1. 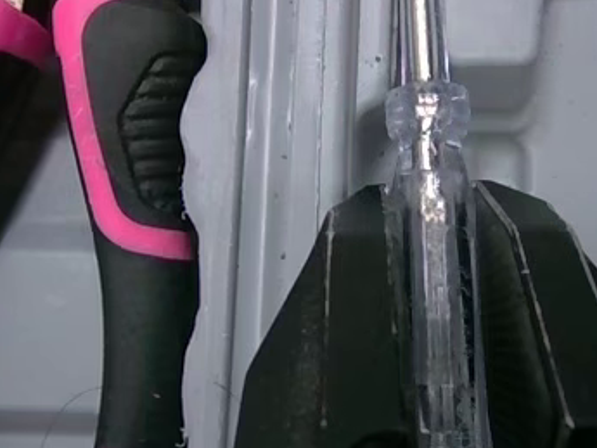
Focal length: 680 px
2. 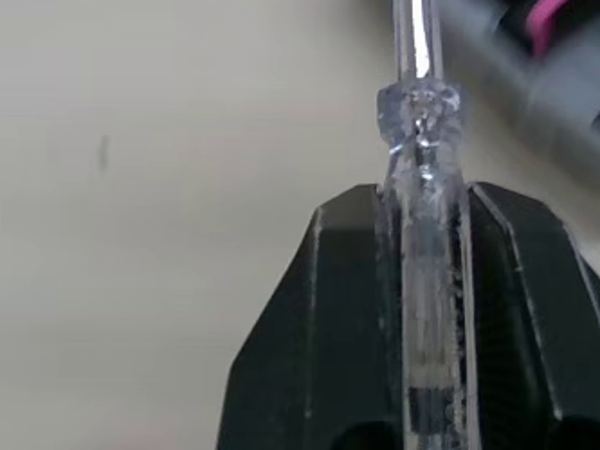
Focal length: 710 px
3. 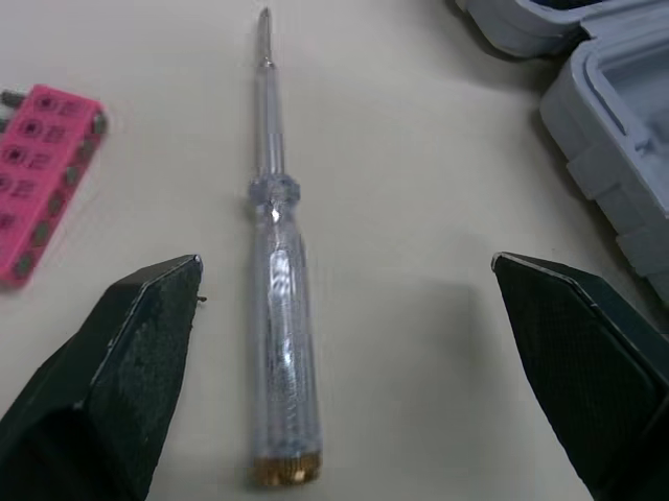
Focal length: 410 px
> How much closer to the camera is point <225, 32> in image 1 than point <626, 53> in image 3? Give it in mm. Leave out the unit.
22
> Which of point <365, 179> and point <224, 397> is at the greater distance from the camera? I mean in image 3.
point <365, 179>
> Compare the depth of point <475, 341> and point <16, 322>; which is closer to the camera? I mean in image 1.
point <475, 341>
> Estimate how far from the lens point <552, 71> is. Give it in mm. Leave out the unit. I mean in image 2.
198
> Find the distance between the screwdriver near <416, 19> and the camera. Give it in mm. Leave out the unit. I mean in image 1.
100
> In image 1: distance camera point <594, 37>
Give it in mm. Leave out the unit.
110
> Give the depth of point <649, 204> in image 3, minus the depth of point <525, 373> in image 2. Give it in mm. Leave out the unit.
45
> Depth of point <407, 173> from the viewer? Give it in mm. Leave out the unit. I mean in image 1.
93
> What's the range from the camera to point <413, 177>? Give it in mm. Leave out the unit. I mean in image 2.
91
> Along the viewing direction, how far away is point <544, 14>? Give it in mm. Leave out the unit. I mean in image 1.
111
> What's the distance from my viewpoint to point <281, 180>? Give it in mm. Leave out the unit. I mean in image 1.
101
